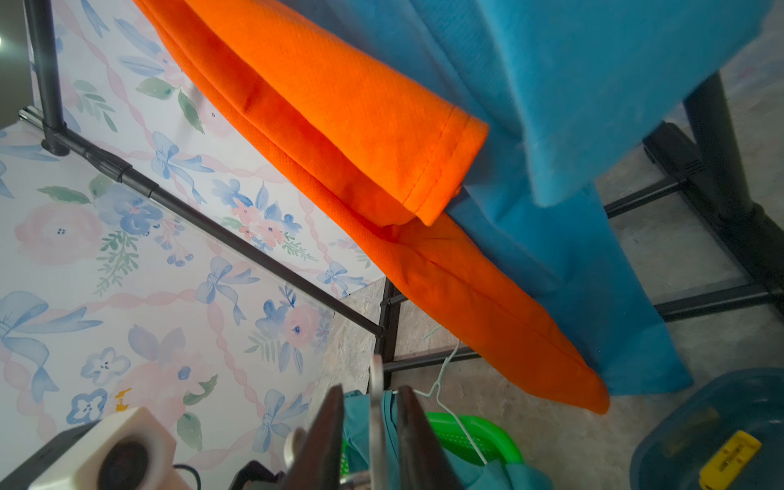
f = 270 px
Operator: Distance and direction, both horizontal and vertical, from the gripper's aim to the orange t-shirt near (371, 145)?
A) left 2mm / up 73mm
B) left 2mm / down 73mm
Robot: A
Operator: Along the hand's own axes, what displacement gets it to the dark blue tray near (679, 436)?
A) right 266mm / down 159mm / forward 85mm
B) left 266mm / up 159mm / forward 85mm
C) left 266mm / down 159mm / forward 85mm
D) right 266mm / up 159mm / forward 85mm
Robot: A
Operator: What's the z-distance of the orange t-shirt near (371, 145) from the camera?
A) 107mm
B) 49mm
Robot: A
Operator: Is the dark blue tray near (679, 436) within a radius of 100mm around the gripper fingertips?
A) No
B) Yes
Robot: A
